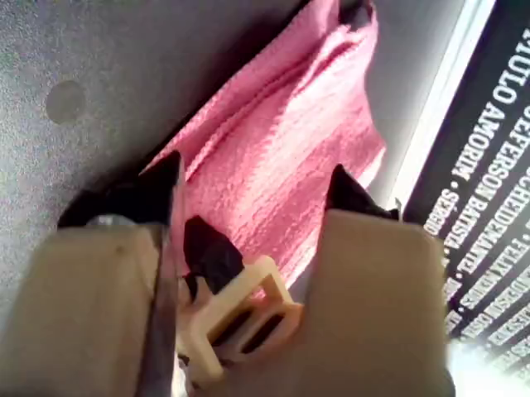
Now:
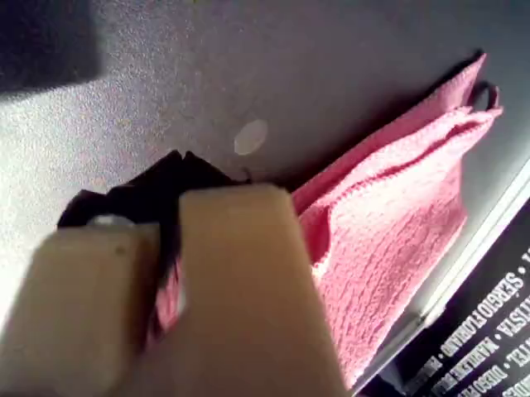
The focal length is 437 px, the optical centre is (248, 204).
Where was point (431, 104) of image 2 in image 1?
[293, 30]
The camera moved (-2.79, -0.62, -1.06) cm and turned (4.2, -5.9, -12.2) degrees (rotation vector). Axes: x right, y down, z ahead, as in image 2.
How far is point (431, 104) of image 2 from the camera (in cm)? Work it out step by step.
Match in image 1: (293, 30)
Lens distortion: small
Without the rotation = (293, 30) rotated by (-4.2, 5.9, 12.2) degrees = (370, 81)
Disparity in x = 370 - 431 = -61 px
Pixels from centre = 370 - 248 = 122 px
Depth = (focal length * move right - pixels from centre * move ahead) / disparity = (437 * (-2.79) - 122 * (-1.06)) / (-61) = (-1219.23 - (-129.32)) / (-61) = -1089.91 / (-61) = 17.9 cm
